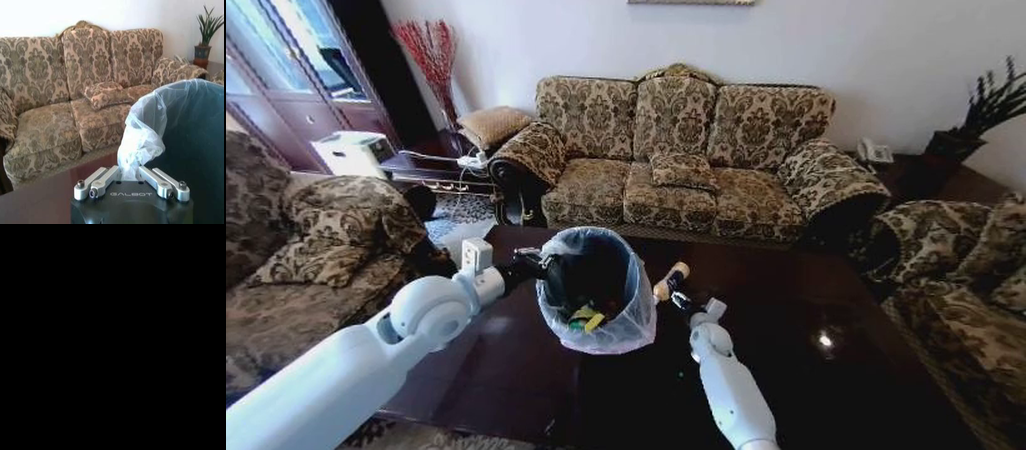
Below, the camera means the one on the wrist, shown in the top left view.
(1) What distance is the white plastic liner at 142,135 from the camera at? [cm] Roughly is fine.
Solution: 19 cm.
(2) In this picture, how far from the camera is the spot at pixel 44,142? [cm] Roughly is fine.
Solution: 114 cm.
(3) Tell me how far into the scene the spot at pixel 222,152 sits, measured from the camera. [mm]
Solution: 248 mm.
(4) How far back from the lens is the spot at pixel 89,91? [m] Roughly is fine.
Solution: 1.57 m.
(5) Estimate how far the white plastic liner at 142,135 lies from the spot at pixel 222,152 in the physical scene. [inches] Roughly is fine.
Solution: 6 in.
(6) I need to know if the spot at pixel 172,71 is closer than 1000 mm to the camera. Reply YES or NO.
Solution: NO.
